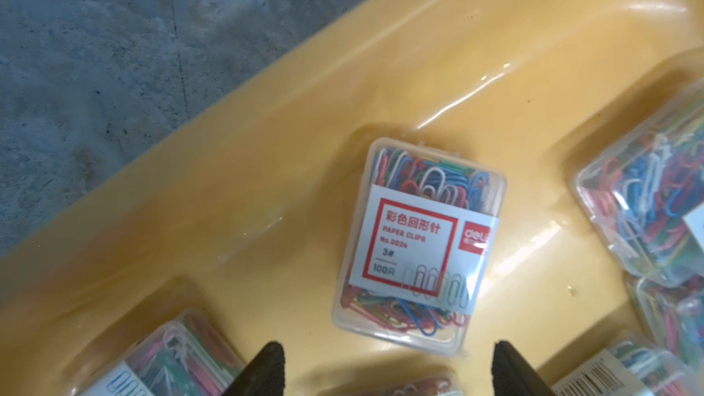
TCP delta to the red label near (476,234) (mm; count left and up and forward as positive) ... (-33, 20, 30)
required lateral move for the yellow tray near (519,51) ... right
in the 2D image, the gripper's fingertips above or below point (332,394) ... above
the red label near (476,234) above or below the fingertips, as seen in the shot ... above
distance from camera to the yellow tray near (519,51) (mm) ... 126
